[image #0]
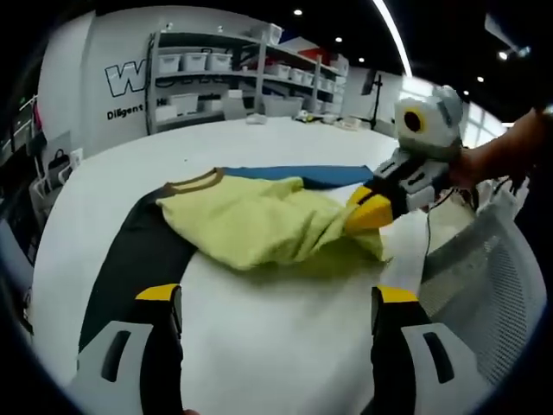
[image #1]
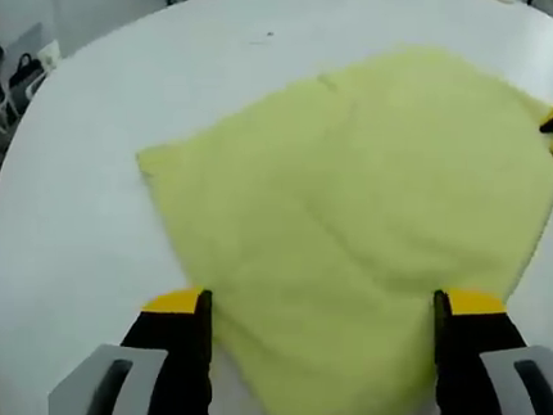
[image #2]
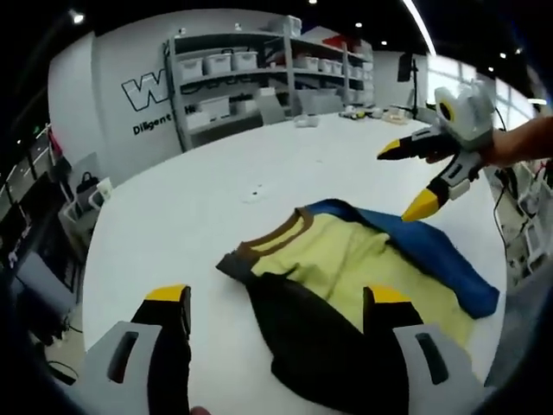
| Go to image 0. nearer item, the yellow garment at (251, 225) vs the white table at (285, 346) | the white table |
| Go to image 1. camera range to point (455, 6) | 0.457 metres |
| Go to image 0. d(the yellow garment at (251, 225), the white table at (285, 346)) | 0.159 metres |
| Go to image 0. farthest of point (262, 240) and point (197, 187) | point (197, 187) |
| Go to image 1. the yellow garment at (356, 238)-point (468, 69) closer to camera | the yellow garment at (356, 238) |
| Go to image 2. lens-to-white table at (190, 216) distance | 0.364 metres |
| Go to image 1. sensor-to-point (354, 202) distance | 0.154 metres |
